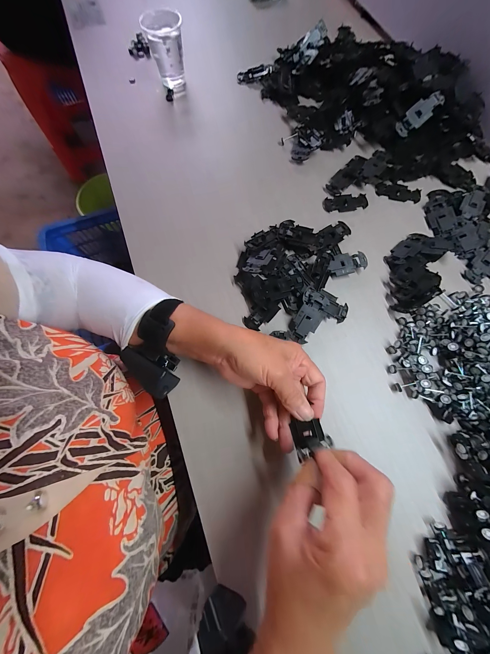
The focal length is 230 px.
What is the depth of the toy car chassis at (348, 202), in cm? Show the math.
Endpoints: (322, 206), (367, 199)
Real size: about 6.8 cm
Apparent size = sqrt((367 - 322)^2 + (206 - 199)^2) = 46 px
Distance = focal length * real size / apparent size = 230 * 6.8 / 46 = 34.0 cm
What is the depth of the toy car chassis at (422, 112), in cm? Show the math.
Endpoints: (397, 133), (440, 93)
Real size: about 8.8 cm
Apparent size = sqrt((440 - 397)^2 + (133 - 93)^2) = 59 px
Distance = focal length * real size / apparent size = 230 * 8.8 / 59 = 34.3 cm
